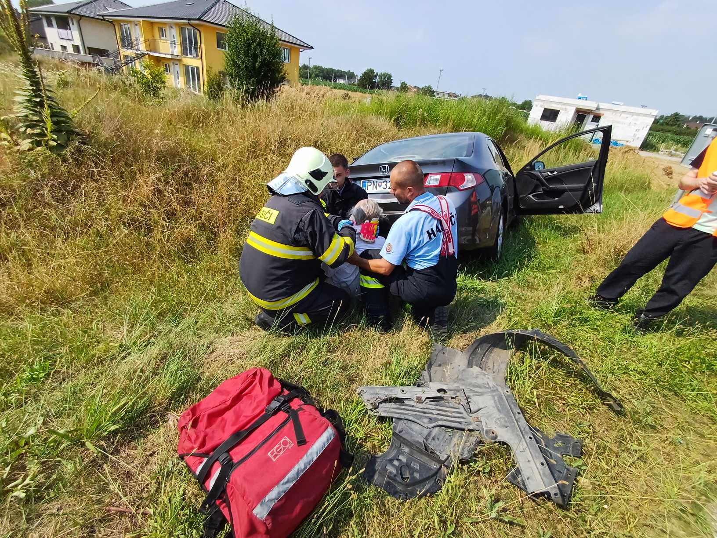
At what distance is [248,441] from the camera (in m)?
1.51

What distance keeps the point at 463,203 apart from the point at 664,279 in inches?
69.2

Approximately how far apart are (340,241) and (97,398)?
1719 millimetres

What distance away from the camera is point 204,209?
378cm

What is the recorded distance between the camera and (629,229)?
4.04 metres

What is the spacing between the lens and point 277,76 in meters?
10.0

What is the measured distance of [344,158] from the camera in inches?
136

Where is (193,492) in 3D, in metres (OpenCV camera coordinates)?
(-0.81, 1.10, 1.55)

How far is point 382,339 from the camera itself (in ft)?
8.44

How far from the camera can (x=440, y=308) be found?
2725 mm

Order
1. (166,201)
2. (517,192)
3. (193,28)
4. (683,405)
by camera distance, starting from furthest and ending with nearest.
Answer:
(193,28) → (517,192) → (166,201) → (683,405)

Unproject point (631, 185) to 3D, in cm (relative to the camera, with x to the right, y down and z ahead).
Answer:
(678, -207, 779)

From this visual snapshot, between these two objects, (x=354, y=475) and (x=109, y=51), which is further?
(x=109, y=51)

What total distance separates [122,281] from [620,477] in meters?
3.96

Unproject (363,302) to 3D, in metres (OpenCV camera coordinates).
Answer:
(0.05, 0.30, 2.87)

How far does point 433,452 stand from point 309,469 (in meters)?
0.73

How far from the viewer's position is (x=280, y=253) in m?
2.23

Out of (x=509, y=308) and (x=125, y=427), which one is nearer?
(x=125, y=427)

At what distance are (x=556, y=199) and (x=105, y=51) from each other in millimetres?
46493

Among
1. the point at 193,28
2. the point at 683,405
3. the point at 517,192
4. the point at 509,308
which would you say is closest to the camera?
the point at 683,405

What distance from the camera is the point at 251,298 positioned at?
2.66 metres

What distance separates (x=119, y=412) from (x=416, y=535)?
5.66ft

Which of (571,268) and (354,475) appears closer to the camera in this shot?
(354,475)
